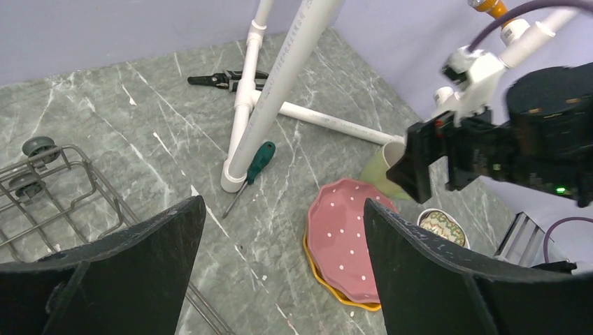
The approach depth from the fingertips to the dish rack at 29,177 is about 4.8 inches.
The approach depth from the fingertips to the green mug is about 10.9 inches.
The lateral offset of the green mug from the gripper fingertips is 6.6 inches right.
